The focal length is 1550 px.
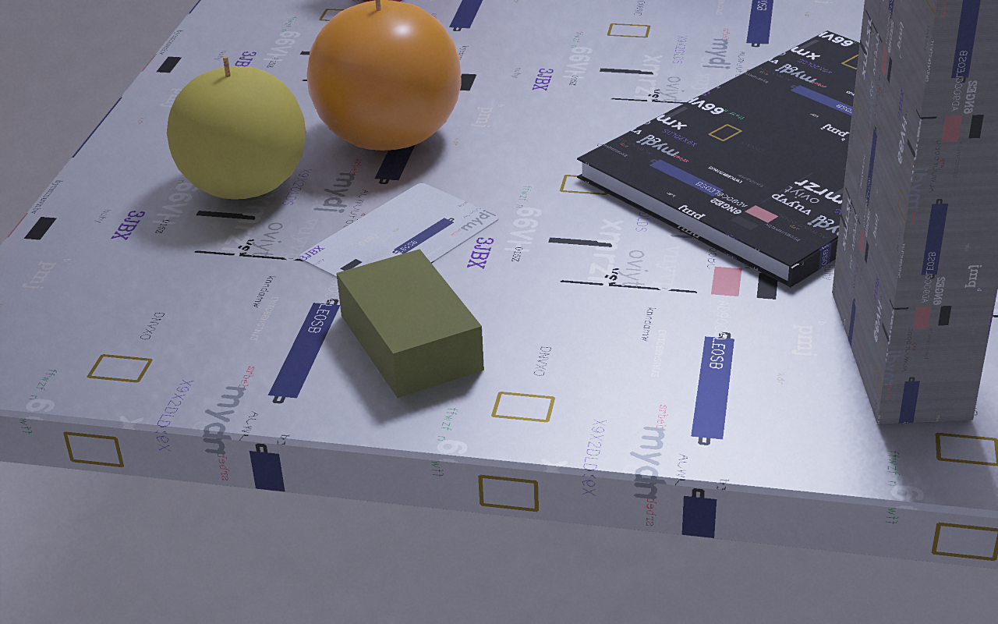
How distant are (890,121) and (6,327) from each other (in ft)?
1.296

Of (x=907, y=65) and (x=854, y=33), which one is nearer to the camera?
(x=907, y=65)

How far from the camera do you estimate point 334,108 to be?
77.9 centimetres

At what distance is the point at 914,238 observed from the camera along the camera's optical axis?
569 millimetres

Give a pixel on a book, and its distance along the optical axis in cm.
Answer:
(748,161), 77.1 cm

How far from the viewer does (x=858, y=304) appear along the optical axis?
2.115ft

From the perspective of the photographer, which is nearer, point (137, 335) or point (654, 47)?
point (137, 335)

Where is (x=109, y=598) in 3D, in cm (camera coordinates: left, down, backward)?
(39.6, 29.2, -157.3)

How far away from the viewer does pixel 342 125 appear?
0.784m

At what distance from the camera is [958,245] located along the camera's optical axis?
57.2cm

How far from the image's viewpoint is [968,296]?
1.921 feet

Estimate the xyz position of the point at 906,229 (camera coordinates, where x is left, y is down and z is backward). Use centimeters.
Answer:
(-14.9, -3.0, -56.7)

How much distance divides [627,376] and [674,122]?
0.200 meters

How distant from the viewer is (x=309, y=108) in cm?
85.6

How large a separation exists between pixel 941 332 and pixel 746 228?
0.145 meters

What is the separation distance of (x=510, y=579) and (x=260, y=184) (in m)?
0.894

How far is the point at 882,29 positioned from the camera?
58.6 centimetres

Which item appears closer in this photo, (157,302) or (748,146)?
(157,302)
